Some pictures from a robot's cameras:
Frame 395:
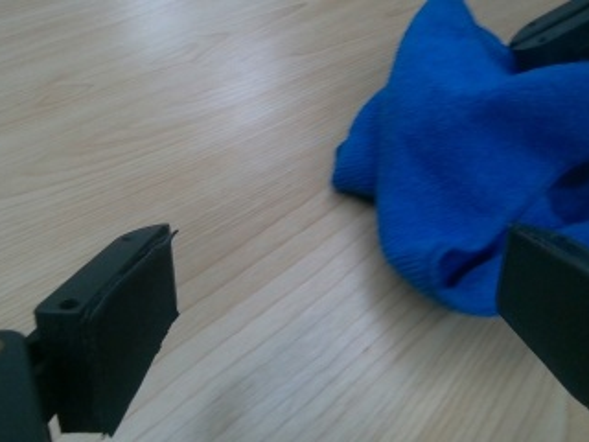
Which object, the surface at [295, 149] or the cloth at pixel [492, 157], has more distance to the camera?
the surface at [295, 149]
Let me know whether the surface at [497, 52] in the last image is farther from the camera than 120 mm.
Yes.
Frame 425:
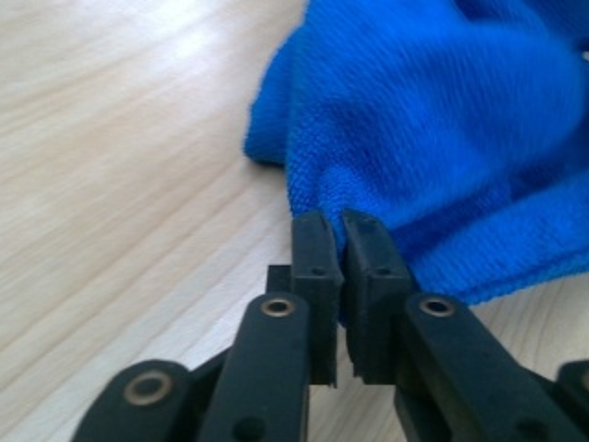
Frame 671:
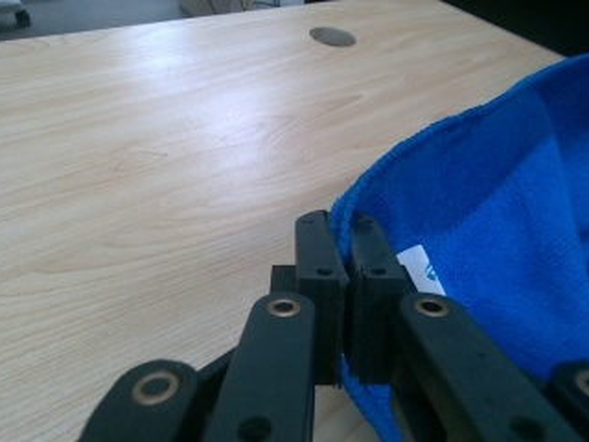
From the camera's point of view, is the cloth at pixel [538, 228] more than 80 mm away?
Yes.
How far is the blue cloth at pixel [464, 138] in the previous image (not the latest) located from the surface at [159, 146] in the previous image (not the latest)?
Roughly 113 mm.
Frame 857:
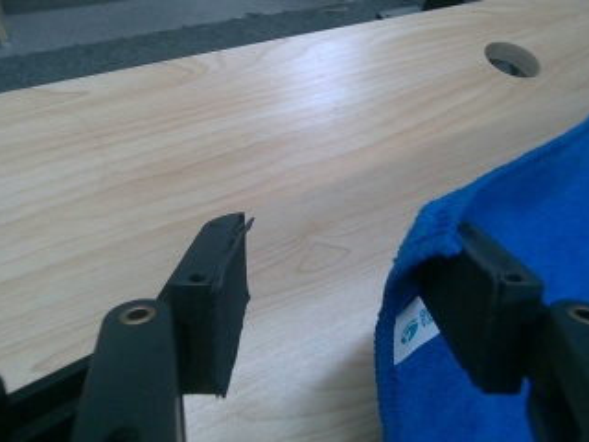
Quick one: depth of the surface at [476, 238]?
That's 86 mm.
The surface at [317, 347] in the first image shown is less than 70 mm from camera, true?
No.
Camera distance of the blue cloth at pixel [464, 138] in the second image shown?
Approximately 130 mm.
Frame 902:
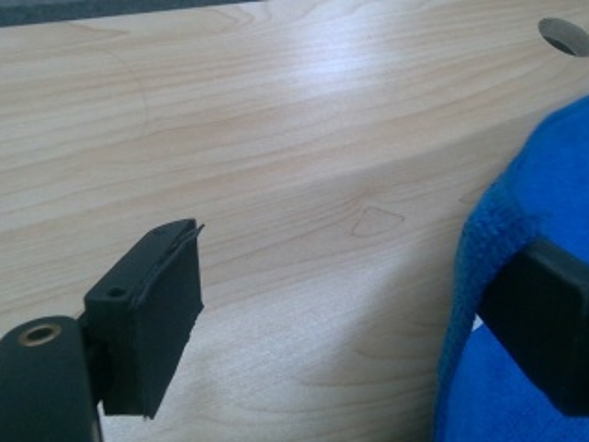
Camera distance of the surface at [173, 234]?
Its depth is about 90 mm.
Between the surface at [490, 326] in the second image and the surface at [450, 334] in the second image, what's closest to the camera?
The surface at [450, 334] in the second image is closer.
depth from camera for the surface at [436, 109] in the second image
126 mm.
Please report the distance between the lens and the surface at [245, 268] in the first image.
I'd say 165 mm.
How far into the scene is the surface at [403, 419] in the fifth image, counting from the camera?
I'd estimate 160 mm.
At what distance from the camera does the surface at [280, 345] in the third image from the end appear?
61 mm.
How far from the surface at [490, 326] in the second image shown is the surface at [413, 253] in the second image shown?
Roughly 42 mm in a straight line.
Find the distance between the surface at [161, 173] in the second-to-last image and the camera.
Close to 233 mm.
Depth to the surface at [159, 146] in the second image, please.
Estimated at 158 mm.
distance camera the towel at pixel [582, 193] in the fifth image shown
Estimated at 235 mm.
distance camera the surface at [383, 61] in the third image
Roughly 389 mm.
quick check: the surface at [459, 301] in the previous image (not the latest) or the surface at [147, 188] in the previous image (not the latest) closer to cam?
It's the surface at [459, 301] in the previous image (not the latest).
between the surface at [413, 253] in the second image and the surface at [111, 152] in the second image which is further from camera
The surface at [111, 152] in the second image is deeper.
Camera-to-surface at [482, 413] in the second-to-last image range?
Approximately 175 mm.
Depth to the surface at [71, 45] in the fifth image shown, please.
I'd estimate 229 mm.
